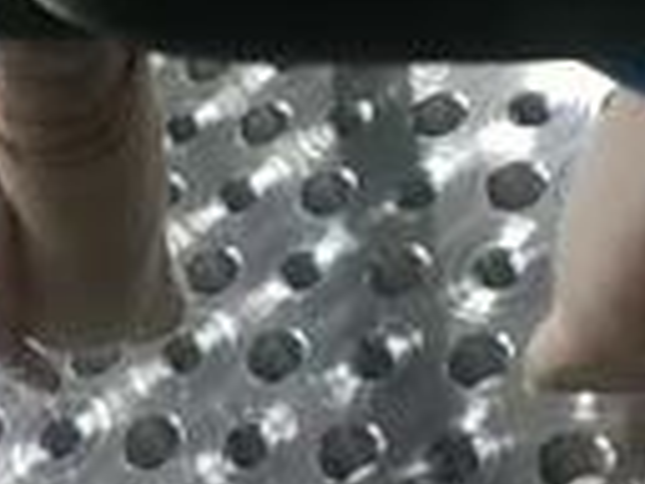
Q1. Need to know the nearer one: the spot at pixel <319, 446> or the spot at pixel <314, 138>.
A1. The spot at pixel <319, 446>.

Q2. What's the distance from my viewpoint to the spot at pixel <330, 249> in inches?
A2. Approximately 8.4 in.

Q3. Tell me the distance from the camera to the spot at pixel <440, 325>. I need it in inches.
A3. Approximately 7.8 in.

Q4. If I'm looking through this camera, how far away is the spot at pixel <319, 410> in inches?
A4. Approximately 7.7 in.

